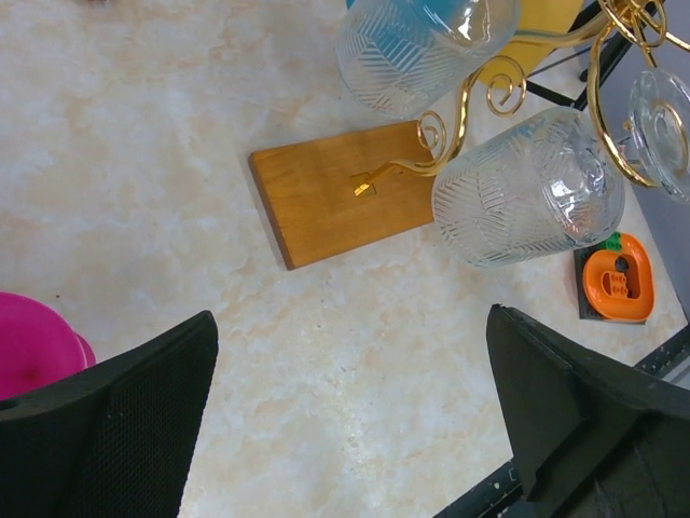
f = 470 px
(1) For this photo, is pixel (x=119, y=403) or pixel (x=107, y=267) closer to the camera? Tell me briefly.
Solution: pixel (x=119, y=403)
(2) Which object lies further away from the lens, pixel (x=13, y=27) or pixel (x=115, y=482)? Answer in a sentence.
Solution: The more distant is pixel (x=13, y=27).
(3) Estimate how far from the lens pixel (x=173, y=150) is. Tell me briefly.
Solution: About 44.3 cm.
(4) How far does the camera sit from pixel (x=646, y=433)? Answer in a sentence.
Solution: I'd say 6.7 cm.
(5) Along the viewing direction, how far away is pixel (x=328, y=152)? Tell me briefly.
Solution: 49.0 cm from the camera.
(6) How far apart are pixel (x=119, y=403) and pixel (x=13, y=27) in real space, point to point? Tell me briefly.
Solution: ~46.4 cm
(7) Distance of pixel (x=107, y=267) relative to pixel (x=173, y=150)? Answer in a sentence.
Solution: The distance is about 12.4 cm.
